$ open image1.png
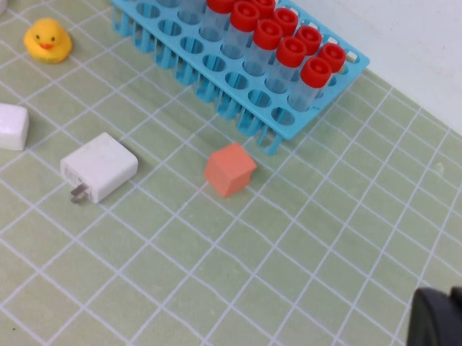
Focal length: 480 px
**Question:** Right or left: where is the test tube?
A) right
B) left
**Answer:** A) right

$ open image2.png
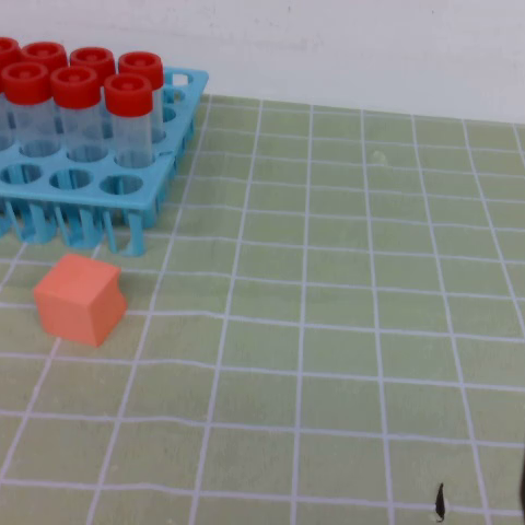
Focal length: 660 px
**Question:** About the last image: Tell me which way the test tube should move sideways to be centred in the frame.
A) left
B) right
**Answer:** B) right

